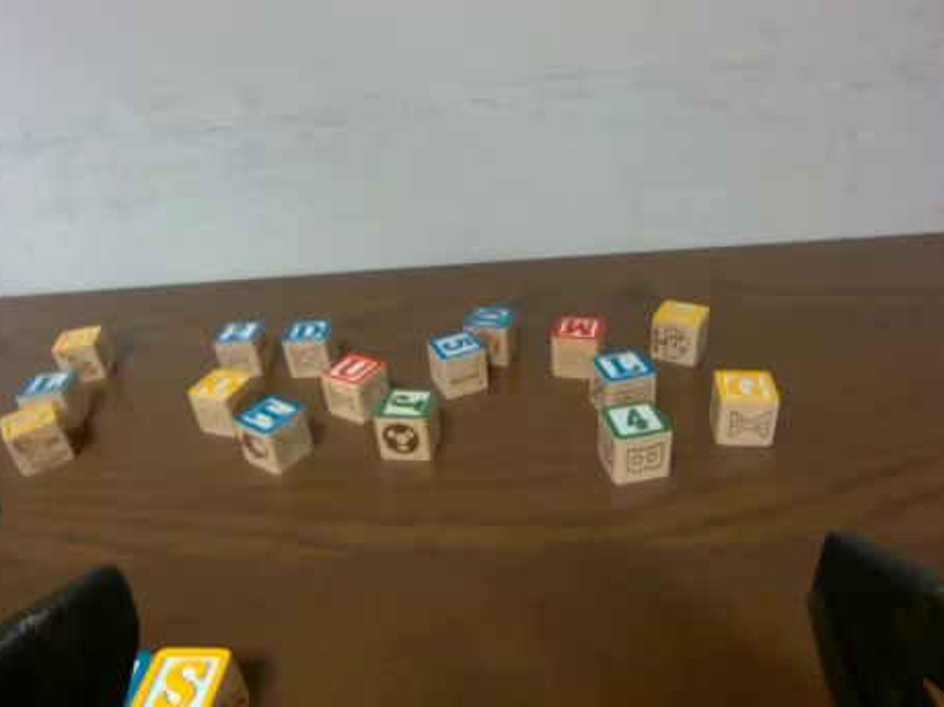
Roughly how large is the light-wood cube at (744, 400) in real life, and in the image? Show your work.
True size ≈ 4.1 cm
Endpoints: (744, 370), (744, 444)
Apparent size = 444 - 370 = 74 px
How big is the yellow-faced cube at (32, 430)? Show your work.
True size ≈ 3.8 cm
Endpoints: (25, 409), (46, 467)
Apparent size = √((46 - 25)² + (467 - 409)²) = 62 px
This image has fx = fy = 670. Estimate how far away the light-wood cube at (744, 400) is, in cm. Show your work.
Distance = focal length × true size / apparent size = 670 × 4.1 / 74 = 37.1 cm
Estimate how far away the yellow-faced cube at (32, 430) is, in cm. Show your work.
Distance = focal length × true size / apparent size = 670 × 3.8 / 62 = 41.1 cm
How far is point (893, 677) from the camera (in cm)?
8.0
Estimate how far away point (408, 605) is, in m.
0.30
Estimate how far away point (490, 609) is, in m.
0.29
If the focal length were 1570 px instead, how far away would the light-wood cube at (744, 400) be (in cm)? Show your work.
Distance = focal length × true size / apparent size = 1570 × 4.1 / 74 = 87.0 cm
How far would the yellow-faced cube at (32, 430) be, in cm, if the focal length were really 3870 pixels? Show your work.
Distance = focal length × true size / apparent size = 3870 × 3.8 / 62 = 237.2 cm
